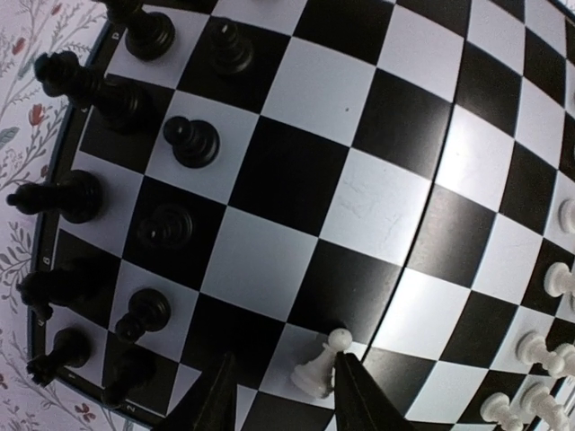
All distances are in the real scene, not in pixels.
The distance separating pixel (x=180, y=271) and pixel (x=507, y=180) is roughly 0.127 metres.
Taking depth into account, pixel (x=322, y=260) and pixel (x=368, y=127) are 0.047 metres apart.
How much farther pixel (x=270, y=87) is than pixel (x=348, y=390) from the camera: 0.021 metres.
The distance between the lens and pixel (x=499, y=224) is 0.099 metres.
Pixel (x=348, y=390) lies at a distance from pixel (x=499, y=224) of about 0.084 metres.
The distance between the lens and pixel (x=322, y=260) is 0.099 metres.
The range from the camera to pixel (x=368, y=127) is 0.097 metres.
The distance from the camera to pixel (x=180, y=271) comes out to 0.099 metres.
